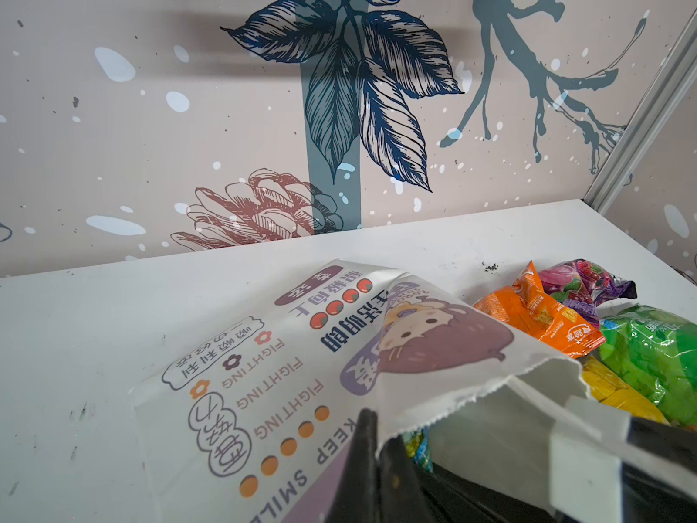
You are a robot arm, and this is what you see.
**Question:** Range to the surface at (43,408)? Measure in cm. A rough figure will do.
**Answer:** 33 cm

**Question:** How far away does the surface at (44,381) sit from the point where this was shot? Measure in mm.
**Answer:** 345 mm

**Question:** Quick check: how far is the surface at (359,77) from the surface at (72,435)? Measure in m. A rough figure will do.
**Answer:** 0.49 m

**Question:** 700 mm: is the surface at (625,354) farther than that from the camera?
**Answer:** no

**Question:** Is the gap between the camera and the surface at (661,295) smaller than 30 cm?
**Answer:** no

